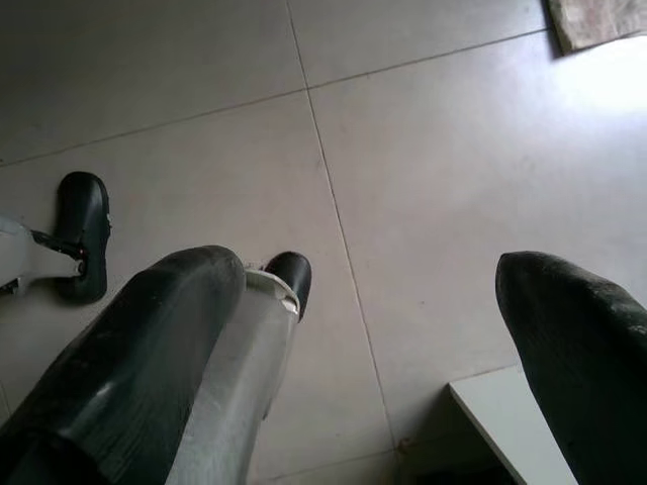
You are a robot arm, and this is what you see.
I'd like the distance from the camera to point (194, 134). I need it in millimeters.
The depth is 622 mm.
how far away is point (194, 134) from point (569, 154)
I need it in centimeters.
Straight line: 58.1 cm.
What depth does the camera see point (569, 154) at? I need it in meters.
Its depth is about 0.631 m.
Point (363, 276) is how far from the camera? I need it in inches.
Maybe 25.4 in.
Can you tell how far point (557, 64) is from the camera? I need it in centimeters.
I'd say 62.1 cm.
